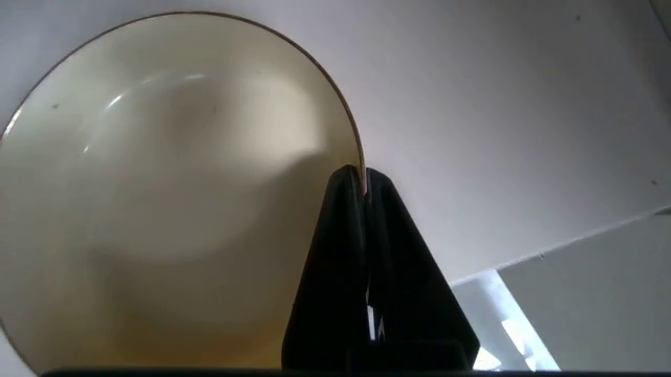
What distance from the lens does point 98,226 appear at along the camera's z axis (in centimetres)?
17.3

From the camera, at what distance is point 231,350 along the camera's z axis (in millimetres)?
153

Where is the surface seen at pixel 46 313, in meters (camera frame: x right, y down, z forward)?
(-0.127, 0.056, 0.152)

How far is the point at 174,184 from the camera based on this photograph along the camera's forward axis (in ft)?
0.586

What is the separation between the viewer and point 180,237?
0.174 metres

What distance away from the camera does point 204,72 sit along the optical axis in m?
0.176

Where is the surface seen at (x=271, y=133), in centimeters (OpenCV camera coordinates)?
(-3.2, -2.7, 17.4)

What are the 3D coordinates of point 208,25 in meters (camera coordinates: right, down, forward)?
(-0.058, -0.074, 0.157)

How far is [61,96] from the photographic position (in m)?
0.165

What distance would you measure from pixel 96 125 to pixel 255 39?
0.095 metres

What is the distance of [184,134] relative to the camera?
0.592ft

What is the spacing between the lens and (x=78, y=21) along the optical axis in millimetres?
196

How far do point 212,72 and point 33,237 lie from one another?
0.376ft

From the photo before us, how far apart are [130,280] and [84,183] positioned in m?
0.055

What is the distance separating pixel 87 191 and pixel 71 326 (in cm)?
6.4

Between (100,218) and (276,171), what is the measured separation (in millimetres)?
93

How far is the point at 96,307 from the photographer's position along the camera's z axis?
0.162 m

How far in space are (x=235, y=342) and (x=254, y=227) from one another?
0.053m
